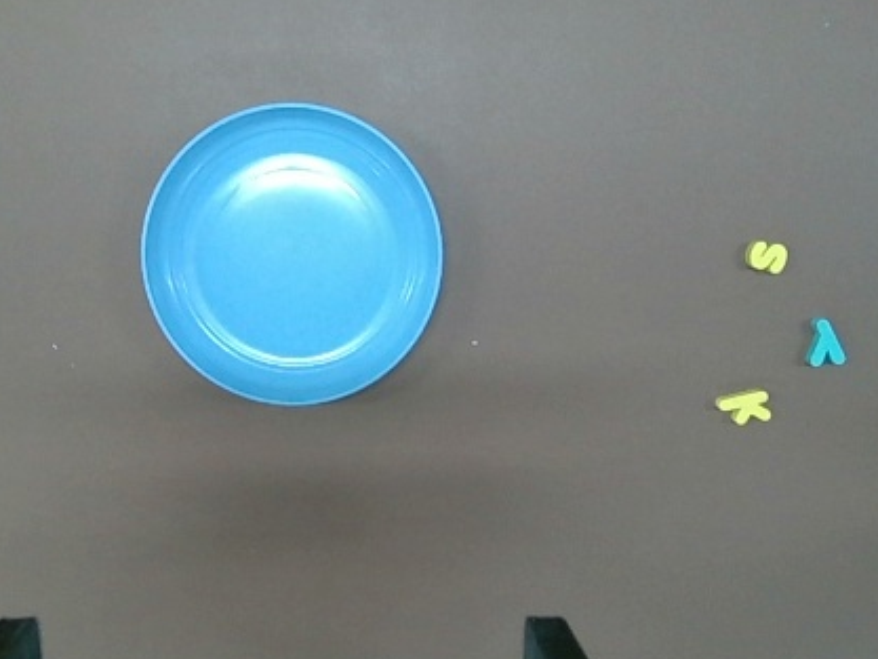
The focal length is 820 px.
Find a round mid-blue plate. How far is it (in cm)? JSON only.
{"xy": [291, 224], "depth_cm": 55.0}
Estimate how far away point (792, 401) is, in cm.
56.2
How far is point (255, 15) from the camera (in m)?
0.536
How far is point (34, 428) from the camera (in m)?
0.582
